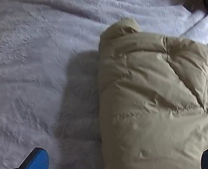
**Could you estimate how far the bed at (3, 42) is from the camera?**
around 21.5 inches

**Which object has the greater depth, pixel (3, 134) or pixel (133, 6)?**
pixel (133, 6)

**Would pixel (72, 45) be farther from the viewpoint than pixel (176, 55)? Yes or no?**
yes

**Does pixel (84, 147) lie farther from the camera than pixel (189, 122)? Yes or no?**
yes

